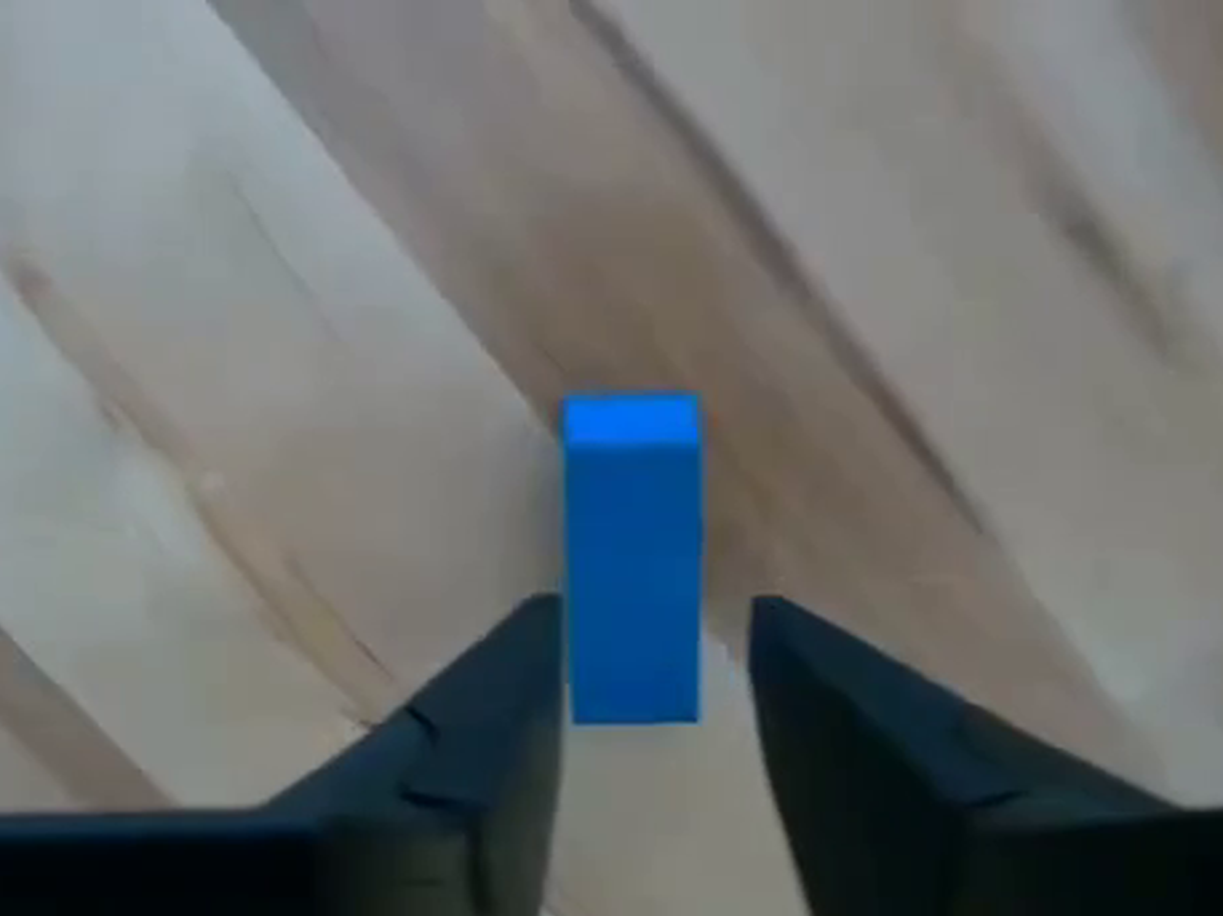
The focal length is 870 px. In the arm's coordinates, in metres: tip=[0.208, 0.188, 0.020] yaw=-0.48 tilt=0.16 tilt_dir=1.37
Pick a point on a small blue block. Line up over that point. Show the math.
Small blue block: at (628, 546)
Going straight down, the gripper lands at: (670, 629)
Error right in the picture ≈ -0.006 m
Error up in the picture ≈ 0.011 m
Picture right, in the arm's axes = (cos(yaw), sin(yaw)) = (cos(-0.48), sin(-0.48)) = (0.887, -0.462)
Picture up, in the arm's axes = (-sin(yaw), cos(yaw)) = (0.462, 0.887)
Move = error right × picture right + error up × picture up = -0.006 × (0.887, -0.462) + 0.011 × (0.462, 0.887) = (0.000, 0.013) m
Target = tip + move = (0.208, 0.188) + (0.000, 0.013) = (0.208, 0.201) m
Distance to move = √(0.000² + 0.013²) = 0.013 m
Lined up already (within 0.02 m)? 0.013 < 0.02, so yes
